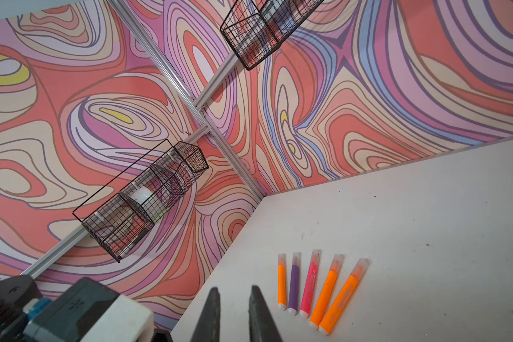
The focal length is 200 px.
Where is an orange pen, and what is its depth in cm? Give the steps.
Position in the image: (330, 319)
Opposite edges: (322, 333), (366, 258)
Apparent size = √((366 - 322)² + (333 - 258)²) = 87 px
Physical size ≈ 13.8 cm
Depth = focal length · physical size / apparent size = 200 · 13.8 / 87 = 31.7 cm
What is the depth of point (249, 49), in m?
0.553
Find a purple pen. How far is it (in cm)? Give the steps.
Position in the image: (295, 271)
Opposite edges: (292, 314), (297, 252)
Apparent size = √((297 - 292)² + (314 - 252)²) = 62 px
Physical size ≈ 13.1 cm
Depth = focal length · physical size / apparent size = 200 · 13.1 / 62 = 42.3 cm
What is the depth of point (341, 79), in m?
0.494
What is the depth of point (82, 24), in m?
0.698
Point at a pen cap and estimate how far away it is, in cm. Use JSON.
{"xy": [362, 264], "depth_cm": 35.0}
